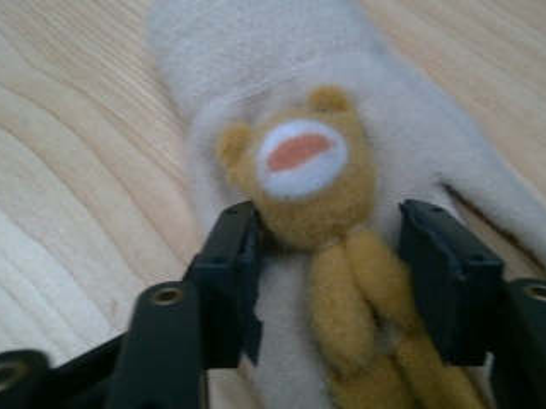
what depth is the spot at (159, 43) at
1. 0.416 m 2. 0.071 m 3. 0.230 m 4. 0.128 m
4
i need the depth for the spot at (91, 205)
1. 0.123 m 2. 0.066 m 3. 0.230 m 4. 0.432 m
1
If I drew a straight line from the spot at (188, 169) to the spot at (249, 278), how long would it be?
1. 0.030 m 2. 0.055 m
2
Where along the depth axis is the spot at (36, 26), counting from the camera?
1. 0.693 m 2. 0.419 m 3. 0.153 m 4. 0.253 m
3
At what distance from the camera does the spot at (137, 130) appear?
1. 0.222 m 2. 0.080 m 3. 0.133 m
3
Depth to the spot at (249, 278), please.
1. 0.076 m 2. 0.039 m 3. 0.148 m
1
